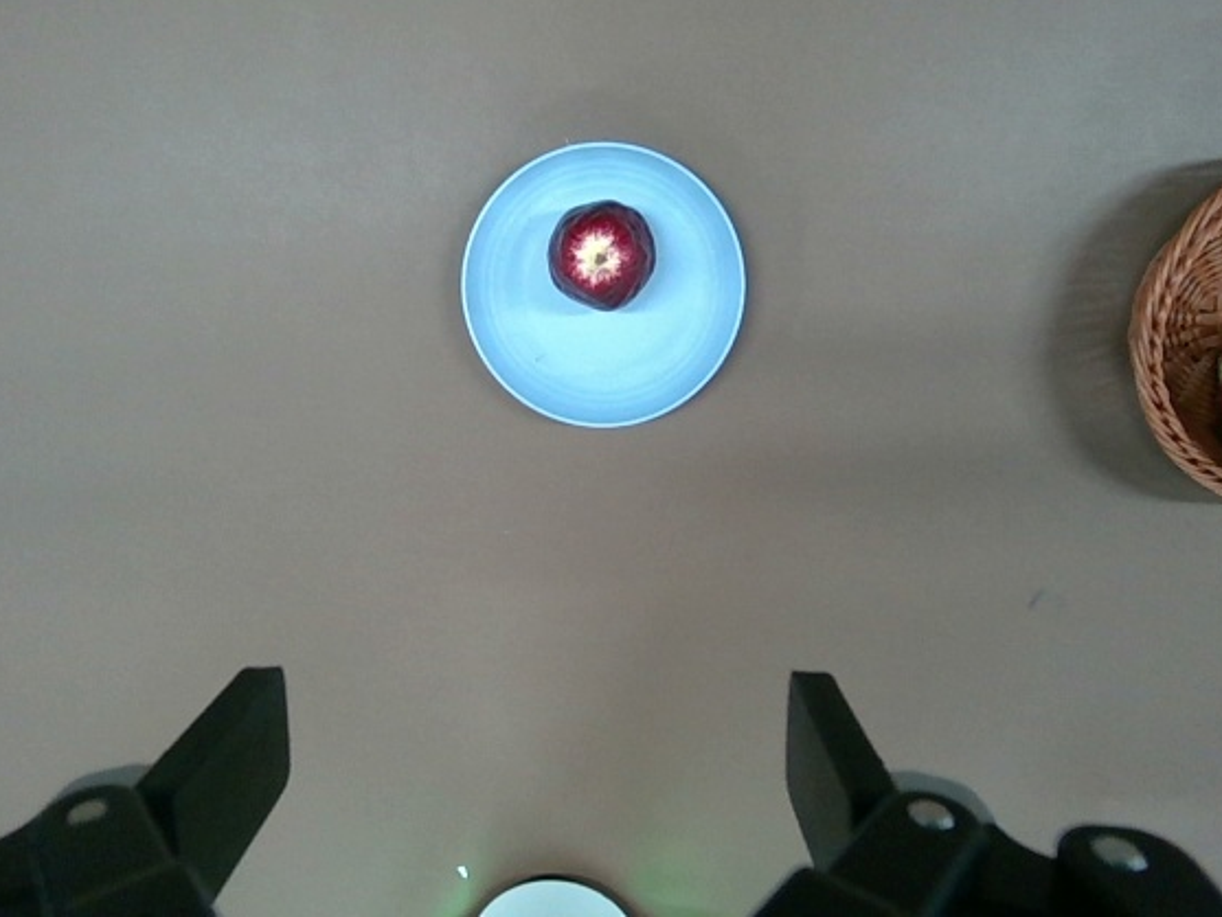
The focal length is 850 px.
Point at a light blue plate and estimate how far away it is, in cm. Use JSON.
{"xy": [542, 349], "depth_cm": 62.8}
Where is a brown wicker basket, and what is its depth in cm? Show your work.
Position in the image: (1187, 303)
Endpoints: (1206, 200), (1206, 488)
Apparent size = 488 − 200 = 288 px
Actual size ≈ 19.5 cm
Depth = focal length × actual size / apparent size = 850 × 19.5 / 288 = 57.6 cm
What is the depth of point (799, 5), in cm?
58.3
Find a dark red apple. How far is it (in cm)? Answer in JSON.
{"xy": [604, 257], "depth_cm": 53.4}
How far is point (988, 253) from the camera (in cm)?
61.2
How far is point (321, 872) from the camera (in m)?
0.732
